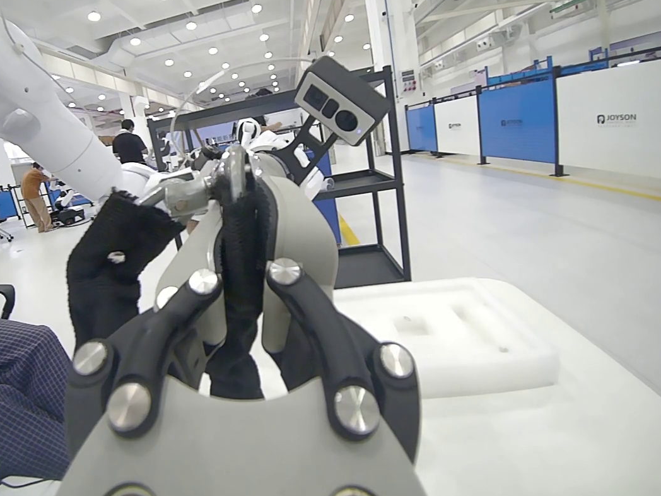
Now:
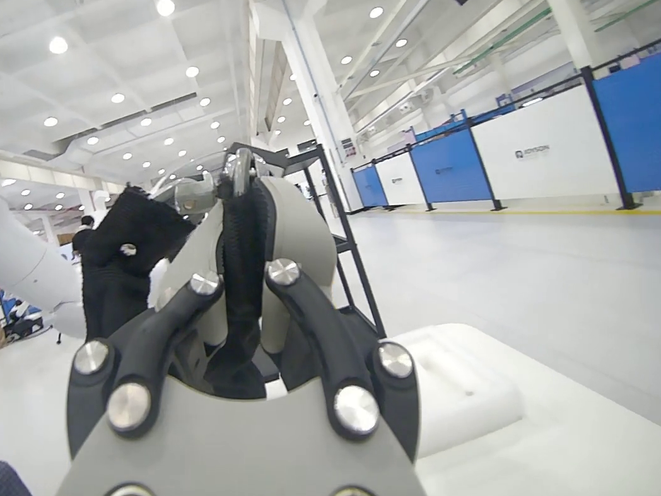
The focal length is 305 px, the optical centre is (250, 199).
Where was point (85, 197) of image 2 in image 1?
[125, 102]
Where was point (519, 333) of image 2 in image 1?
[545, 303]
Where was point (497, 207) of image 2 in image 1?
[558, 173]
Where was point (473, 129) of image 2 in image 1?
[558, 81]
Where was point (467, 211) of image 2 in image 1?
[523, 171]
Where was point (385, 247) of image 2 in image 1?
[422, 194]
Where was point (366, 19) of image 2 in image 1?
out of view
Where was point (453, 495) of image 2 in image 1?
[469, 440]
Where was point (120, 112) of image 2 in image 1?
[165, 11]
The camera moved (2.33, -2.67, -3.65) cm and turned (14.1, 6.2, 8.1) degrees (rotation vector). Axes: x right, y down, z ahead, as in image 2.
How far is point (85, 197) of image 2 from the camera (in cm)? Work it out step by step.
Match in image 1: (125, 102)
Lens distortion: small
Without the rotation = (125, 102) rotated by (-14.1, -6.2, -8.1) degrees = (83, 198)
Shift in x = 83 - 85 = -2 px, too small to triangulate
Depth by eye: about 652.3 cm
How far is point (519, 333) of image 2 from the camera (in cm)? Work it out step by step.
Match in image 1: (545, 303)
Lens distortion: too large to triangulate
Depth by eye: about 132.1 cm
